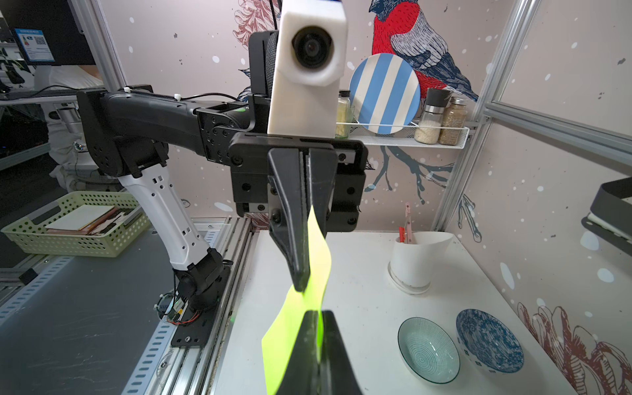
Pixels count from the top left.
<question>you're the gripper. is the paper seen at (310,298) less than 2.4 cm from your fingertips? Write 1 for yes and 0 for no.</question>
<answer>1</answer>
